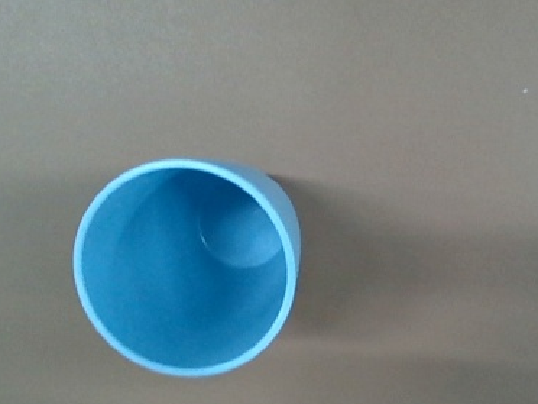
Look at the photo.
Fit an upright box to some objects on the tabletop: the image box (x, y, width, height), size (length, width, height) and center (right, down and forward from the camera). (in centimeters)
1. blue plastic cup: [72, 159, 229, 217]; [7.7, 7.7, 10.5]; [-2.2, 1.8, 25.3] cm

